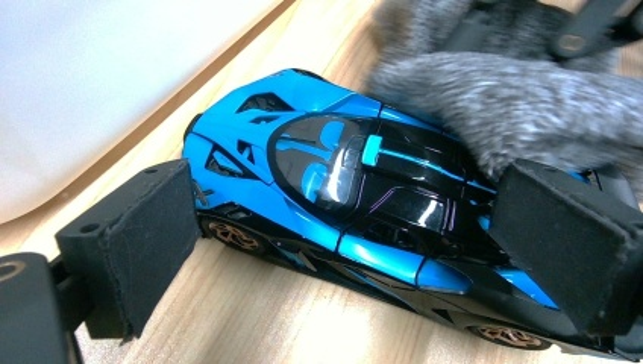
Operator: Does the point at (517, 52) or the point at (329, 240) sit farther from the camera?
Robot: the point at (517, 52)
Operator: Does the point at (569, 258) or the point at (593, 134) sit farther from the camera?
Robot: the point at (593, 134)
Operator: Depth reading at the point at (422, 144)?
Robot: approximately 104 millimetres
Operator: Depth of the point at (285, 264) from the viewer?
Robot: approximately 106 millimetres
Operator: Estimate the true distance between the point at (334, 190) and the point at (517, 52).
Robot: approximately 93 millimetres
